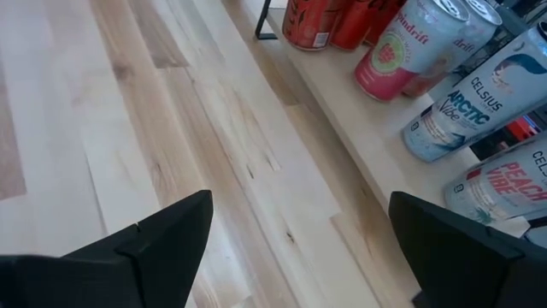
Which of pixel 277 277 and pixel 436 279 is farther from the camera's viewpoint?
pixel 277 277

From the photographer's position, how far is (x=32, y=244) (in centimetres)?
19.9

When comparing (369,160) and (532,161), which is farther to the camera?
(369,160)

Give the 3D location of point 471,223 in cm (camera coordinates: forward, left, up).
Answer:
(7.7, -5.4, -1.9)

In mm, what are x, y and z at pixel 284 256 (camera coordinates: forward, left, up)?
(268, -7, -98)

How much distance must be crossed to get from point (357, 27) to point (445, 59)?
112mm

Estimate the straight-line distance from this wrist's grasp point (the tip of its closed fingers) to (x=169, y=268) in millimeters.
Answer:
54

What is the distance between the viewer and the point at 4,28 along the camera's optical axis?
0.27 meters

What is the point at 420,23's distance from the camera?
267 millimetres

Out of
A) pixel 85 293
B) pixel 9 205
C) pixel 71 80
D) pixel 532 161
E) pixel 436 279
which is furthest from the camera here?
pixel 71 80

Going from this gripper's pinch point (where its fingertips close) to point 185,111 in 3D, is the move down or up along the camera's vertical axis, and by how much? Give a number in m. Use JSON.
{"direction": "up", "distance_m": 0.066}

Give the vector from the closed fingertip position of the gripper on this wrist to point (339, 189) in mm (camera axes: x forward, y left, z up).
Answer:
(218, -64, -22)

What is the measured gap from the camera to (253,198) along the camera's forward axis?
283 mm

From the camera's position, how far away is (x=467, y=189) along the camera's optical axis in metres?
0.28

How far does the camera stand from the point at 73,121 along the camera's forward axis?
0.824 ft

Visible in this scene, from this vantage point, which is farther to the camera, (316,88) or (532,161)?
(316,88)

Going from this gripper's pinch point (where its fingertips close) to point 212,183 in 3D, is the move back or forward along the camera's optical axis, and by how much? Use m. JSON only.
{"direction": "forward", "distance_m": 0.164}

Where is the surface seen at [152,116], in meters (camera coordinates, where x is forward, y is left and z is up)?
(0.284, 0.127, 0.040)

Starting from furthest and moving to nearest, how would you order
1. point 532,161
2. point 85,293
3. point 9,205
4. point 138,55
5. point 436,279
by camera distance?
point 138,55
point 532,161
point 9,205
point 436,279
point 85,293

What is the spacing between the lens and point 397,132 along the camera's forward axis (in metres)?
0.34

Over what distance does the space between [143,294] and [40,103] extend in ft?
0.90

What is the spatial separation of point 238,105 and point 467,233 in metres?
0.29

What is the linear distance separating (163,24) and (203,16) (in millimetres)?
62

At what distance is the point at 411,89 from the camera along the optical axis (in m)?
0.37

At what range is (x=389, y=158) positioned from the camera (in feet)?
1.03

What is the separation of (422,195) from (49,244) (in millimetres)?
343
